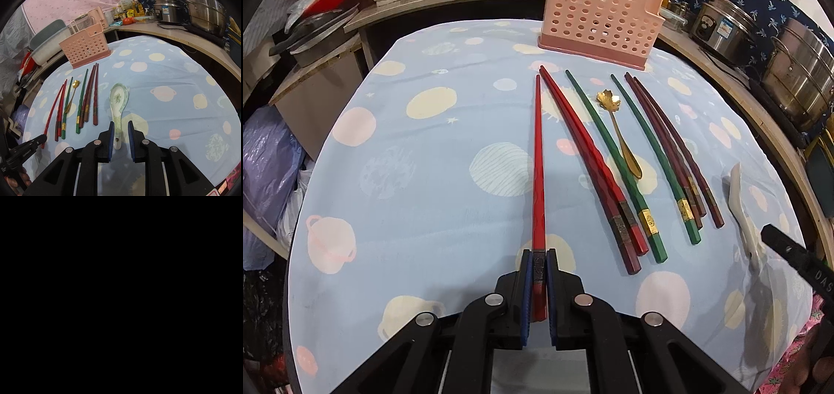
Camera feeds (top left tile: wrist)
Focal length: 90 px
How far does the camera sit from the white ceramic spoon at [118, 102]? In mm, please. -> 175 mm
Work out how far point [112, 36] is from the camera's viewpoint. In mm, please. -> 656 mm
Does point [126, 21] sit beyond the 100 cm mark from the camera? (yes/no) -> no
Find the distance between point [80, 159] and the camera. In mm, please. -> 64 mm
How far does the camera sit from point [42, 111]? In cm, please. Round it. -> 25 cm
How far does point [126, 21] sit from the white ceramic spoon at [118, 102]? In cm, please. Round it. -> 87 cm
